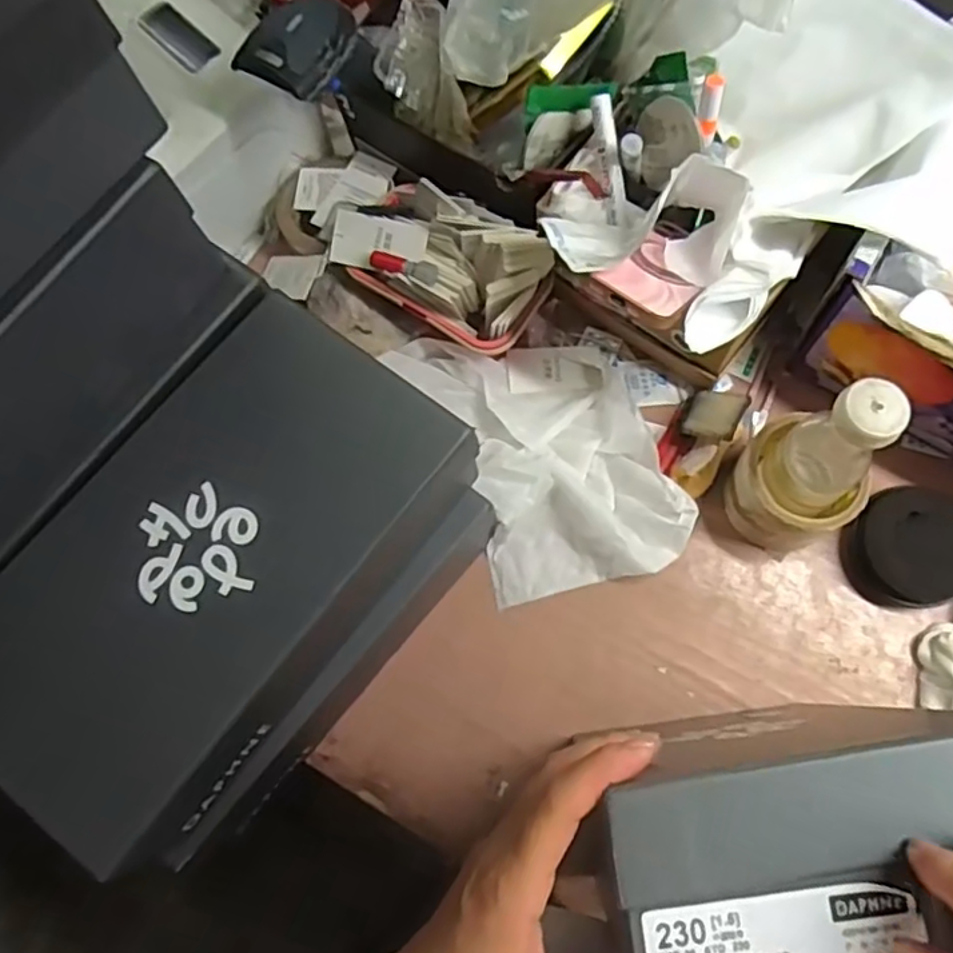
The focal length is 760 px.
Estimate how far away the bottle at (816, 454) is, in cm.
54.0
